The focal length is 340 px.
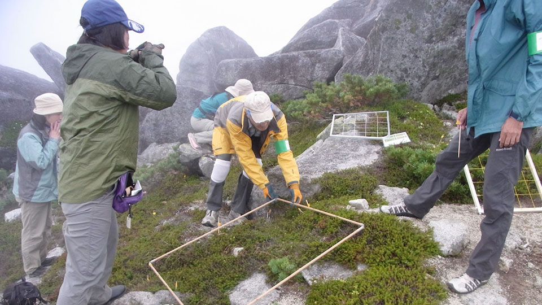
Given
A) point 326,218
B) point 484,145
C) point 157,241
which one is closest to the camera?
point 484,145

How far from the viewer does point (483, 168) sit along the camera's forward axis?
6027 millimetres

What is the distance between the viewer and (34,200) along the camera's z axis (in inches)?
238

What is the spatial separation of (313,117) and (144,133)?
785 cm

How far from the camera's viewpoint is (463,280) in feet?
12.3

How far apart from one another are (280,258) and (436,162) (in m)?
2.40

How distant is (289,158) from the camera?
596 cm

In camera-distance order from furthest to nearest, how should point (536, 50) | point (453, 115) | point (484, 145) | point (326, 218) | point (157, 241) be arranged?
point (453, 115), point (157, 241), point (326, 218), point (484, 145), point (536, 50)

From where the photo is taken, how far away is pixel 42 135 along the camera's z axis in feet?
19.5

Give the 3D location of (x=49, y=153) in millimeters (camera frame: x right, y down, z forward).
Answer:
(-3853, 25, 6008)

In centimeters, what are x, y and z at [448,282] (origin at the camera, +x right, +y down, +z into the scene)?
(197, 145, 383)

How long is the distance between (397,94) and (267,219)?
6.25 meters

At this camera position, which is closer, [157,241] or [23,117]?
[157,241]

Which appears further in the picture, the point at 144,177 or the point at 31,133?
the point at 144,177

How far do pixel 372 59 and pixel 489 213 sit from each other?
923 cm

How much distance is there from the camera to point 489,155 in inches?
141

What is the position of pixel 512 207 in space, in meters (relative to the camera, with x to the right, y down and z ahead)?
(2.47, 0.56, 3.51)

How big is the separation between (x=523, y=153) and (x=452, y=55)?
8299 millimetres

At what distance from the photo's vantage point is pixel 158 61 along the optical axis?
368 cm

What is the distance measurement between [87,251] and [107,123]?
1288mm

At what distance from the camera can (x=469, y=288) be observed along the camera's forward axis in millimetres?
3693

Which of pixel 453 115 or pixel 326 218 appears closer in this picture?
pixel 326 218

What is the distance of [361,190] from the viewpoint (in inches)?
257
